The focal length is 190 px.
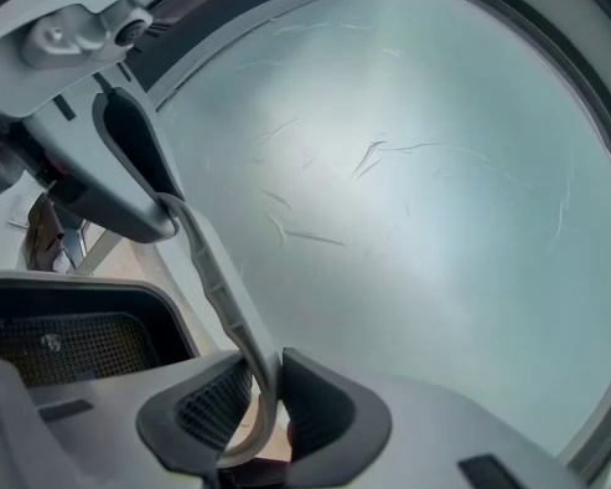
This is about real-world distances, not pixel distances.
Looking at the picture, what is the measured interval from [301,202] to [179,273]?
0.241 meters

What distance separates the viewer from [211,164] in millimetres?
290

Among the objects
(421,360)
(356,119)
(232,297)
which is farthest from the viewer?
(356,119)

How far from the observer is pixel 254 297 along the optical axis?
10.18 inches

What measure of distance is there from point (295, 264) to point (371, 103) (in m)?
0.282

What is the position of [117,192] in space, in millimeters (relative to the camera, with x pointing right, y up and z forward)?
(-74, 23, 51)

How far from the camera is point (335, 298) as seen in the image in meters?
0.247

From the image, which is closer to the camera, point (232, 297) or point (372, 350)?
point (232, 297)

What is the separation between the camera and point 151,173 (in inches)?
3.65

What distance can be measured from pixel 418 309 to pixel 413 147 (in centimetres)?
22.9

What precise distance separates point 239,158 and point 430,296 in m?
0.351

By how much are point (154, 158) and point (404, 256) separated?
0.920 feet

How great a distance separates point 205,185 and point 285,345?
292 millimetres

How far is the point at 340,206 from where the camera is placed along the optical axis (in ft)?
0.843

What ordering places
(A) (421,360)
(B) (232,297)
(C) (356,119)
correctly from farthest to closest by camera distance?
(C) (356,119), (A) (421,360), (B) (232,297)

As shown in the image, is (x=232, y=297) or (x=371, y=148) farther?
(x=371, y=148)

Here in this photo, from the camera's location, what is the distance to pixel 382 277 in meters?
0.243

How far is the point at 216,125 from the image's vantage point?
297 mm

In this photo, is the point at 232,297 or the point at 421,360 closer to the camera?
the point at 232,297

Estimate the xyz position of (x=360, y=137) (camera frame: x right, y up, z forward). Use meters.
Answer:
(0.084, 0.158, 0.263)

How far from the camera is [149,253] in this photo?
0.318 meters

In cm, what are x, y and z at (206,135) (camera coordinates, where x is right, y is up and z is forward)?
(-17.8, 21.0, 29.8)

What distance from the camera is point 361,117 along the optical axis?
26.6 cm
